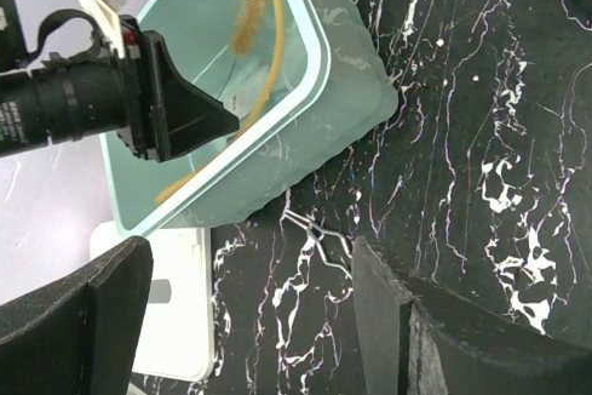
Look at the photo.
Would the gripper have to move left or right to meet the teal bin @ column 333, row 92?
Right
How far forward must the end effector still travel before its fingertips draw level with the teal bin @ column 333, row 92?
8.5 inches
